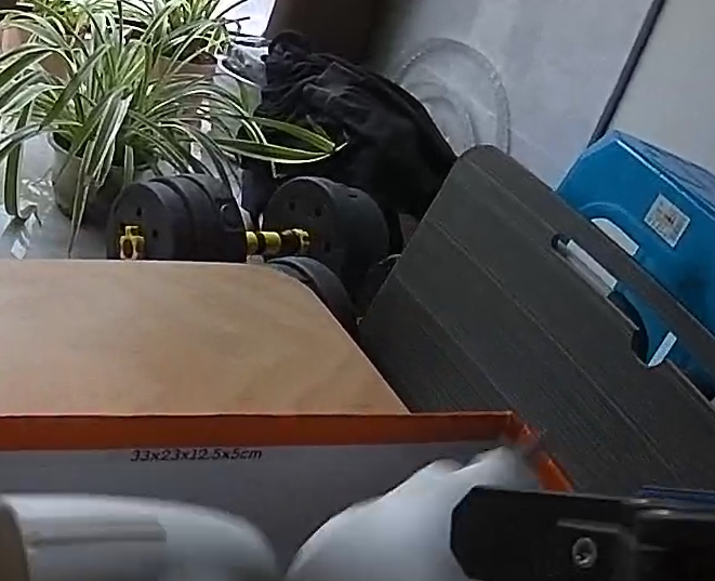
Q: I need to know which of point (x=494, y=32) and point (x=318, y=425) is farther from the camera.
A: point (x=494, y=32)
Q: Let me know the depth of point (x=423, y=457). Report lengths in m.
A: 0.259 m
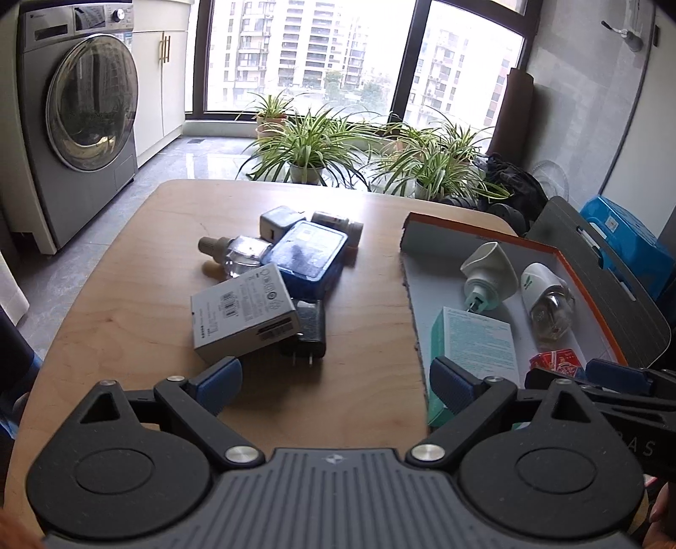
Q: I need to know which of point (x=215, y=140) and point (x=232, y=299) is farther from the camera.
A: point (x=215, y=140)
Q: Let me know the depth of point (x=375, y=356). Report lengths in m.
A: 0.253 m
